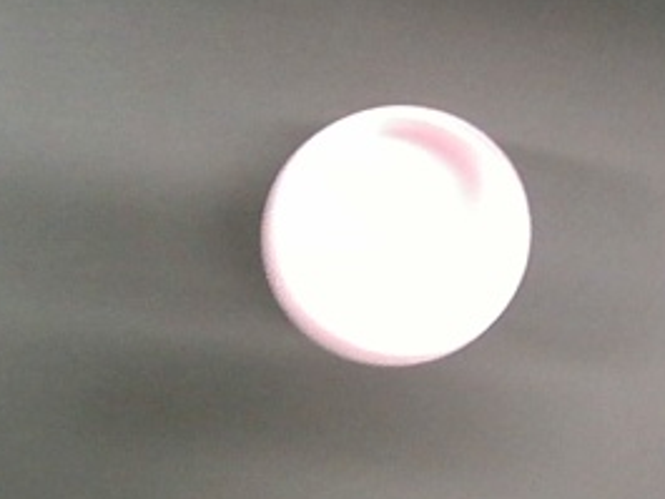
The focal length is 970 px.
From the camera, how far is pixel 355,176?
316 mm
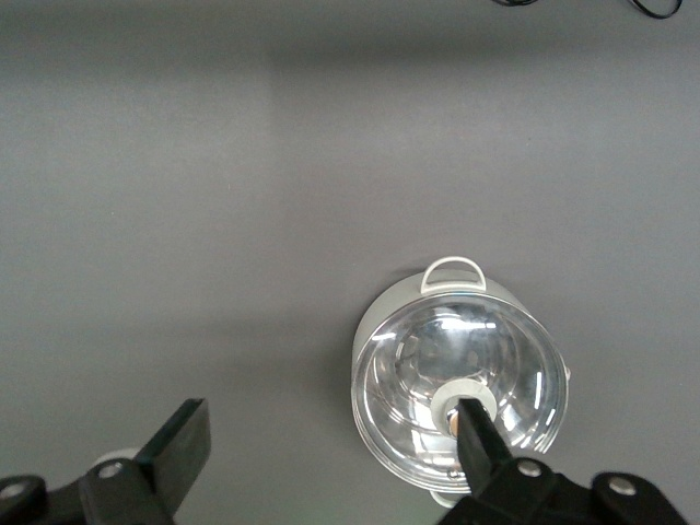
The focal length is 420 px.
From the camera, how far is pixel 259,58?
546 mm
